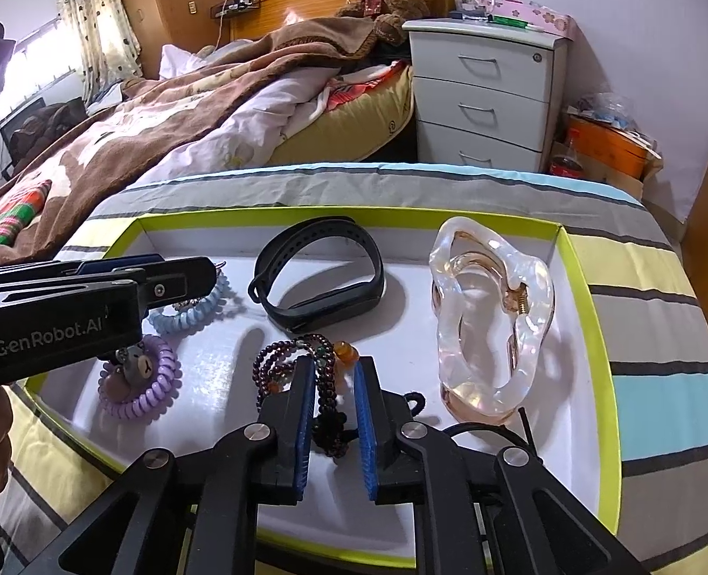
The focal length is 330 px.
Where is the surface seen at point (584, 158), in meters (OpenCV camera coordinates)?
(0.693, -0.377, 0.758)

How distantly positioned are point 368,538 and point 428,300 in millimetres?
114

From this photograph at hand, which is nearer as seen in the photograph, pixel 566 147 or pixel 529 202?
pixel 529 202

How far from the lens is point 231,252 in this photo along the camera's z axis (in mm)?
205

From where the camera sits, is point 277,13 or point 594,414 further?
point 277,13

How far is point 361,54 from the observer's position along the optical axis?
794 millimetres

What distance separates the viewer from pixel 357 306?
0.501 ft

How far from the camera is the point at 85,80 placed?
56.47 inches

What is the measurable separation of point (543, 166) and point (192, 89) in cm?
116.5

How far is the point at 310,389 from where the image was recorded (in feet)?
0.319

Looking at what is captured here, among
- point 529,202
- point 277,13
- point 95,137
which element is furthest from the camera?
point 277,13

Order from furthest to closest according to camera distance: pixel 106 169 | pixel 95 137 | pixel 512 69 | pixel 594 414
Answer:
pixel 95 137 > pixel 512 69 > pixel 106 169 > pixel 594 414

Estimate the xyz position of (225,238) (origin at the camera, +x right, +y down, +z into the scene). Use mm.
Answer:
(-82, -31, 200)

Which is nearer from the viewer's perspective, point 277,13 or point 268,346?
point 268,346

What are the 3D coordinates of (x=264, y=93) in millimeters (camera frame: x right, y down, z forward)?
(-185, -413, 602)

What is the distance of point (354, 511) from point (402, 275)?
11.9 cm

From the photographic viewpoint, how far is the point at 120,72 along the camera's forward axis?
1637 millimetres

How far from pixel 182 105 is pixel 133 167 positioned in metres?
0.528

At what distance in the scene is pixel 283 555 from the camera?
0.094m

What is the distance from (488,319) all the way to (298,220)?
11.4 cm

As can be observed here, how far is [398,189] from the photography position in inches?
9.28

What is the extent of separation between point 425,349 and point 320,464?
0.225 ft

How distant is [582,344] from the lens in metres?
0.117
